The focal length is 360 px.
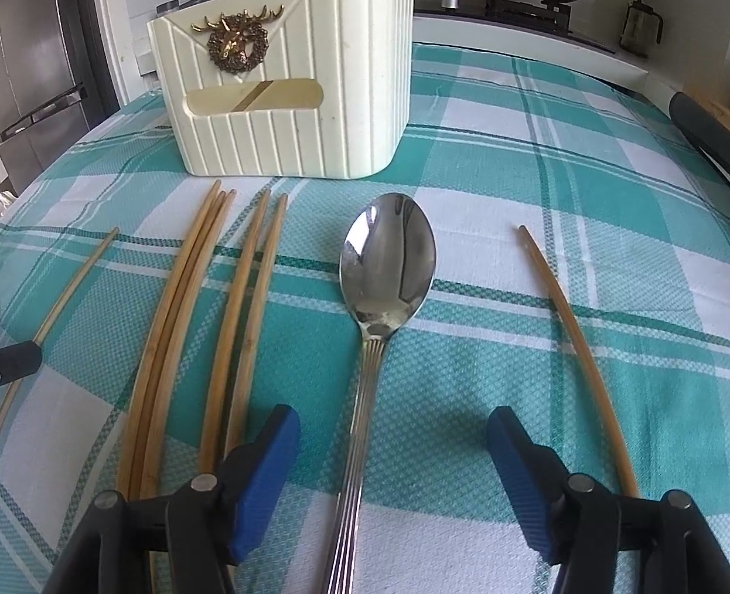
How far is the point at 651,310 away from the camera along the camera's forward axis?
14.1cm

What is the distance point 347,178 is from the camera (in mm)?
214

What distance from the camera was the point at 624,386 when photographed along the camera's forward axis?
0.387 feet

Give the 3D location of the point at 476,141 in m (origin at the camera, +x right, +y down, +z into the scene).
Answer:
(0.084, -0.120, 0.249)

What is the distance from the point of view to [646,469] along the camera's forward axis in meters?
0.094

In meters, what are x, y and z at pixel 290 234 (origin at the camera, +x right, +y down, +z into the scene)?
(-0.039, -0.033, 0.186)

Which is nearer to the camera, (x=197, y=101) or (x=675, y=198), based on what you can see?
(x=197, y=101)

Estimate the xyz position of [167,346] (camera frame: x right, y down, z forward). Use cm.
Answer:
(-8.7, 2.0, 14.0)

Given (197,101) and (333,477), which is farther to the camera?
(197,101)

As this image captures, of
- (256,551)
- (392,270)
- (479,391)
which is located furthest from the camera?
(392,270)

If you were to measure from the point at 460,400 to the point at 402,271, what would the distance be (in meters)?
0.057

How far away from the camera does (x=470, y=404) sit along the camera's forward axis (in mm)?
122

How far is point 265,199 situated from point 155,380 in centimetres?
11.9

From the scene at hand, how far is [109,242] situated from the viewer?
0.647 ft

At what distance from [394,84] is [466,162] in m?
0.074

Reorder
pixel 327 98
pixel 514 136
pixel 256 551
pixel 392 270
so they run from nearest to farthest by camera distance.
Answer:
pixel 256 551, pixel 392 270, pixel 327 98, pixel 514 136

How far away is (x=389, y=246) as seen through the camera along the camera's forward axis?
5.95 inches

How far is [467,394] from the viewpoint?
124 mm

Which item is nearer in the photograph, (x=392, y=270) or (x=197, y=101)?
(x=392, y=270)

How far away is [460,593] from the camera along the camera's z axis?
7.9 centimetres

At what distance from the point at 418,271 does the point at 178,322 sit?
0.353ft

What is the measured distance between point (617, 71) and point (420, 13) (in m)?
0.352

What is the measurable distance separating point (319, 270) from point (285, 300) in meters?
0.022
